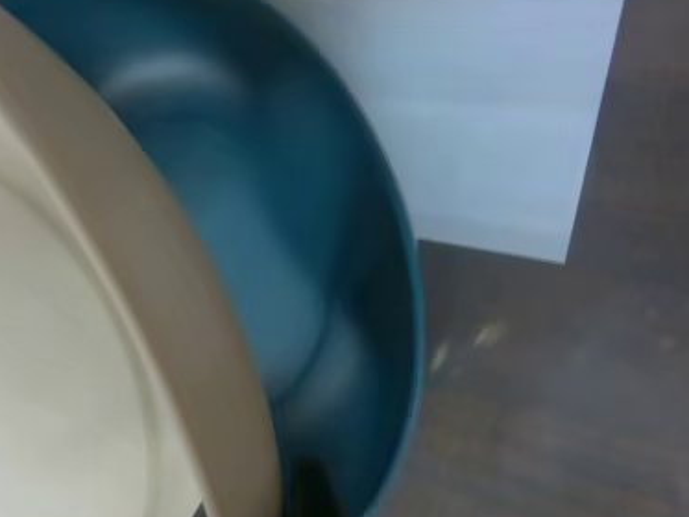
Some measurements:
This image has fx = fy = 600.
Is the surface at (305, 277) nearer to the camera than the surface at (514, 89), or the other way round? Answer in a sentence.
Out of the surface at (514, 89) and the surface at (305, 277), closest to the camera is the surface at (514, 89).

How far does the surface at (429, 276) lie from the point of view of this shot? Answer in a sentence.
The camera's distance to the surface at (429, 276) comes out to 0.202 metres.

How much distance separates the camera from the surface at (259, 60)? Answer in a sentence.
Relative to the camera, the surface at (259, 60) sits at a depth of 0.193 metres.

